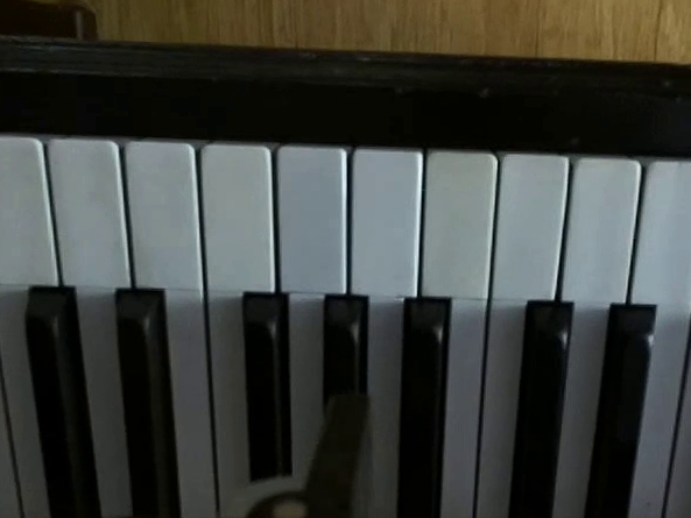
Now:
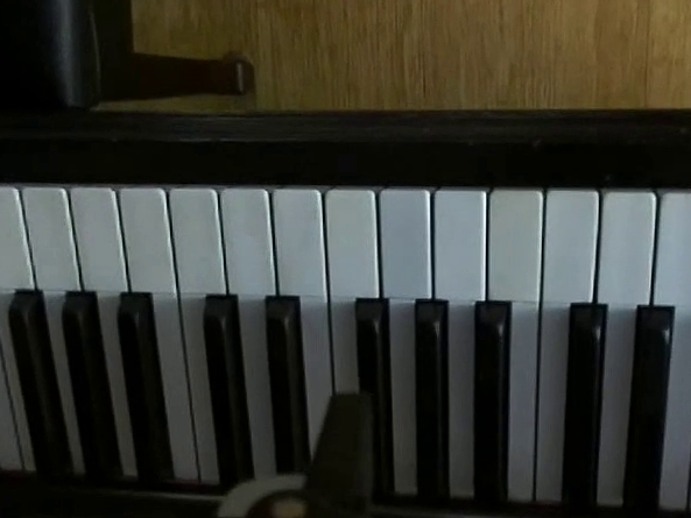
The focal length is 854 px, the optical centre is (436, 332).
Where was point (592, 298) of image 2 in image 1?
[555, 294]
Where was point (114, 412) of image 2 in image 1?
out of view
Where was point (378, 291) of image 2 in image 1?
[273, 283]
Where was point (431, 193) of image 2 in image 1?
[348, 154]
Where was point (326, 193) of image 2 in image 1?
[202, 150]
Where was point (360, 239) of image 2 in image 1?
[249, 213]
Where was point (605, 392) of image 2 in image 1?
[566, 413]
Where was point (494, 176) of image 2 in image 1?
[429, 135]
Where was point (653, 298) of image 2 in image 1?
[630, 294]
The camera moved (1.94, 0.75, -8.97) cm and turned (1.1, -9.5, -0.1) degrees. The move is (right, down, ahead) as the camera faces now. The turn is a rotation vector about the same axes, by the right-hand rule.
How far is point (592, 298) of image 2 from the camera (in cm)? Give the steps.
In image 1: (555, 294)
Lens distortion: small
With the camera's turn undone = (555, 294) rotated by (-1.1, 9.5, 0.1) degrees = (704, 310)
Parallax in x = 704 - 592 = 112 px
Pixels from centre = 704 - 436 = 268 px
Depth = (focal length · move right - pixels from centre · move ahead) / parallax = (854 · 1.94 - 268 · (-8.97)) / 112 = (1656.76 - (-2403.96)) / 112 = 4060.72 / 112 = 36.3 cm
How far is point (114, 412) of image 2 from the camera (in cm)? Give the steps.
In image 1: out of view, so can't triangulate
Depth ≈ 41.5 cm
